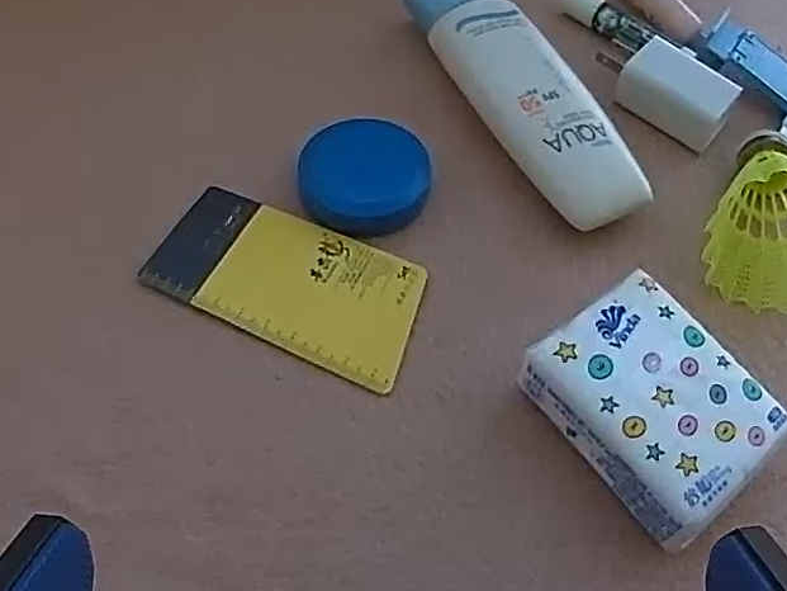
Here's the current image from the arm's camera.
Looking at this image, is the blue round tin near x=364, y=175 too wide for a gripper whose fingers open to 9 centimetres? -> no
Should the yellow shuttlecock go left or right if it is to be horizontally centred in this photo? -> left
Direction in the image for moving the blue round tin near x=364, y=175 to the yellow card? Answer up or down. -> down
Is the tissue pack to the left or right of the yellow card in the image? -> right
The tissue pack near x=660, y=405 needs to end up where the blue round tin near x=364, y=175 is; how far left/right, up/down and forward/back should it go by the camera's axes? Use centimetres. A rough figure will do. Count right and up and forward as positive. -> -9, 8, 6
Along the horizontal axis of the image, is the white sunscreen bottle left or right of the yellow shuttlecock? -> left
